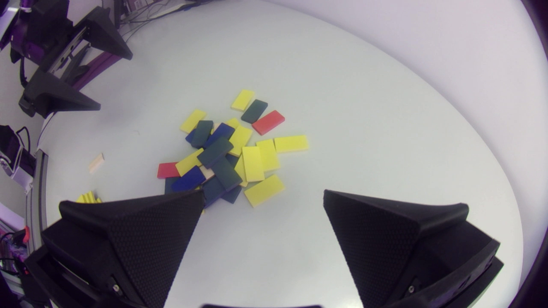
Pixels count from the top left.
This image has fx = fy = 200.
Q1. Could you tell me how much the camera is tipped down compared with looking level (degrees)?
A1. 60

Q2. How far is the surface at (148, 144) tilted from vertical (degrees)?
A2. 90

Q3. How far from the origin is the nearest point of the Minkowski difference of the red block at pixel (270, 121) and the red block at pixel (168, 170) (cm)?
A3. 11

